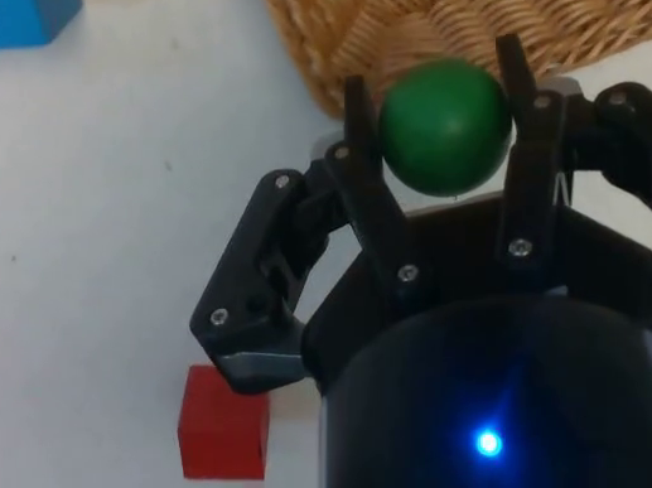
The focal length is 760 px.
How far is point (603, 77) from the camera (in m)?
0.380
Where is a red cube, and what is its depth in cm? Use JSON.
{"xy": [222, 424], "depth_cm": 45.7}
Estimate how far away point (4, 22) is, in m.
0.313
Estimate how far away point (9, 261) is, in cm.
44.6
